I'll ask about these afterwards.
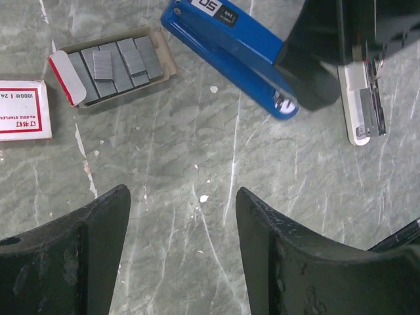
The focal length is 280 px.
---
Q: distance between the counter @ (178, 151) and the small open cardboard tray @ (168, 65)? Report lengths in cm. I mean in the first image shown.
Approximately 6.8 centimeters.
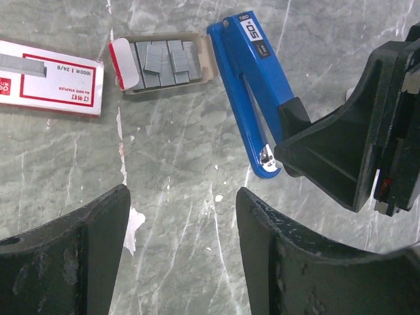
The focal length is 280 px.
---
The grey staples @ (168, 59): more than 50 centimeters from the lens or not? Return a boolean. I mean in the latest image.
False
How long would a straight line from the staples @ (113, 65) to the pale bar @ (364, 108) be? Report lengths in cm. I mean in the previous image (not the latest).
Approximately 26.3 centimeters.
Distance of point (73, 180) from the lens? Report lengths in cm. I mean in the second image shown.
Approximately 19.5 centimeters.
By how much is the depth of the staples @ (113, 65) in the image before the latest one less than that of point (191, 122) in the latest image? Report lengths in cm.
4.4 centimeters.
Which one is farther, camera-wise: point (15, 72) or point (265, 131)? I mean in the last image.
Point (265, 131).
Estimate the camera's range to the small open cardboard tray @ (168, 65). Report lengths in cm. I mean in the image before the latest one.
Approximately 22.2 centimeters.
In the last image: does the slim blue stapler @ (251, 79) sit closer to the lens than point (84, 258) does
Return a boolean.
False
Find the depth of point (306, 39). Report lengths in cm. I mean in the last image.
Approximately 31.8 centimeters.
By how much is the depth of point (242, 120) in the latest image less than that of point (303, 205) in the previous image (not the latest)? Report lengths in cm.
4.2 centimeters.
